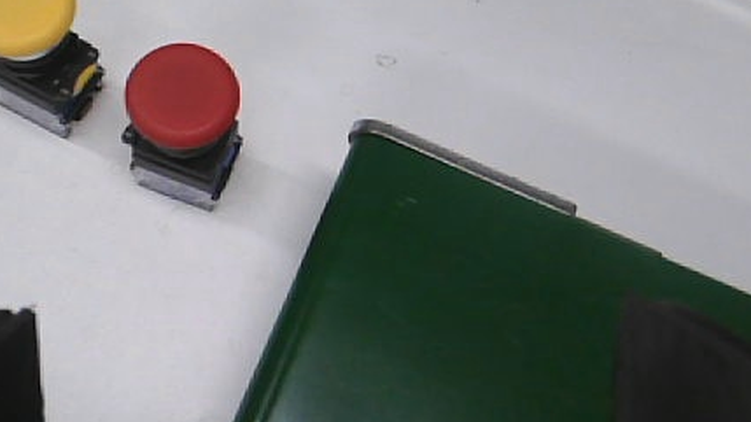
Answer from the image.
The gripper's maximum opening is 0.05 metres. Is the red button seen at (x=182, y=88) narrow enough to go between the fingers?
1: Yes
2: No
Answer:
1
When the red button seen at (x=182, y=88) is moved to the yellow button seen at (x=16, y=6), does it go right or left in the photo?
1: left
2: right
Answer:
1
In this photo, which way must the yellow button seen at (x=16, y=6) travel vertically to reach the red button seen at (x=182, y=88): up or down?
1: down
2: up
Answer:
1
